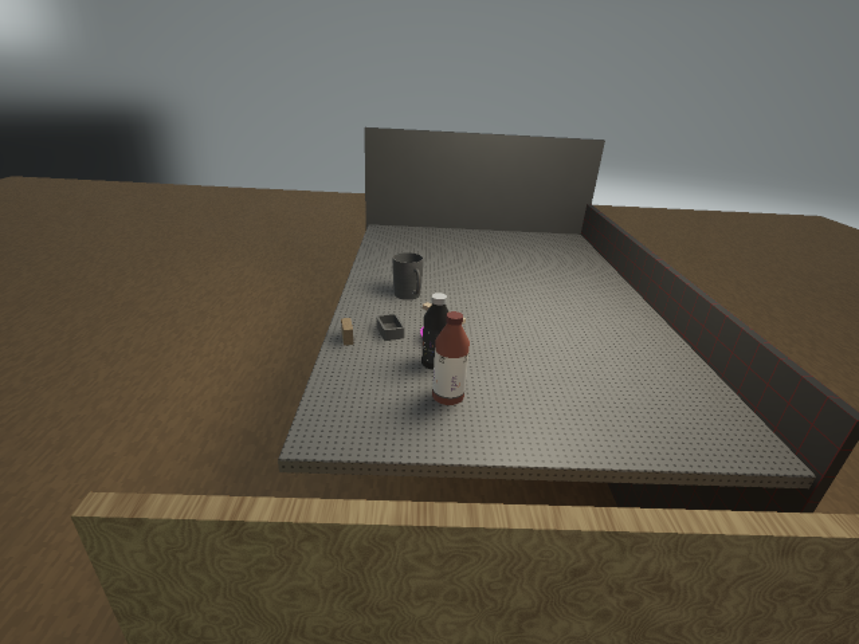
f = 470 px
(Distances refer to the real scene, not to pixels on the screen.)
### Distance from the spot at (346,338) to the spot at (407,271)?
11in

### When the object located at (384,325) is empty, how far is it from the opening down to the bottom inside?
1in

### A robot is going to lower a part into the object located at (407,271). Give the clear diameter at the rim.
3in

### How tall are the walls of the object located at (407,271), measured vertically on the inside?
4in

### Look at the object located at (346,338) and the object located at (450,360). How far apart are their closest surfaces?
10in

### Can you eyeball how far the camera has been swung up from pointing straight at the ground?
62°

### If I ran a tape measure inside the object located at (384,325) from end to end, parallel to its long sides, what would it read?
3in

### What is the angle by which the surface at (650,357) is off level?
0°

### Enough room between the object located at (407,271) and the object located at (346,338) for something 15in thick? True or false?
False

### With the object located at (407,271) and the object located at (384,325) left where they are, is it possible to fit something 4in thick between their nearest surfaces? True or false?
True

